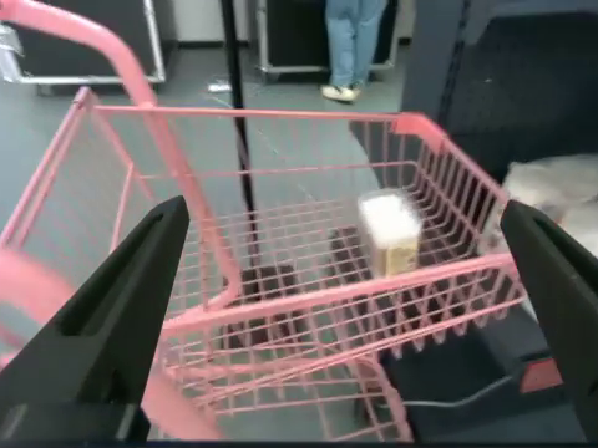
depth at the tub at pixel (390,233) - 45 centimetres
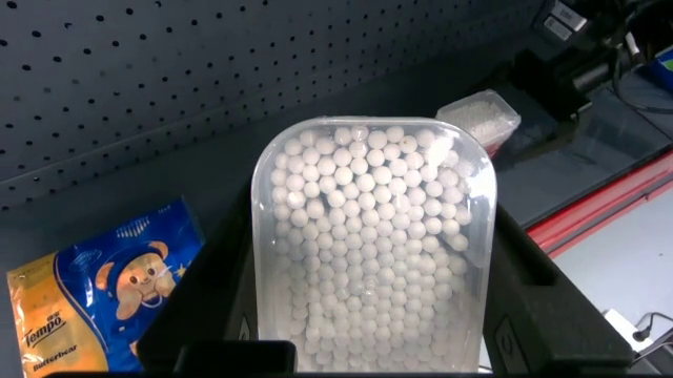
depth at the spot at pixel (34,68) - 31 centimetres
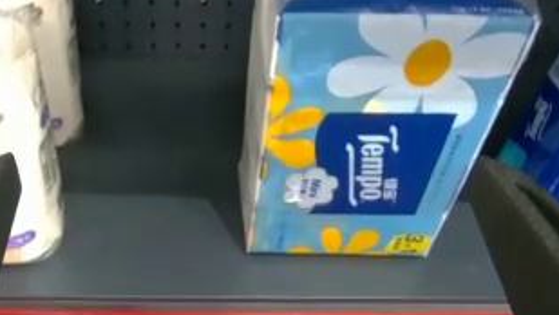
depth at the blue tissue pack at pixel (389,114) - 35 centimetres
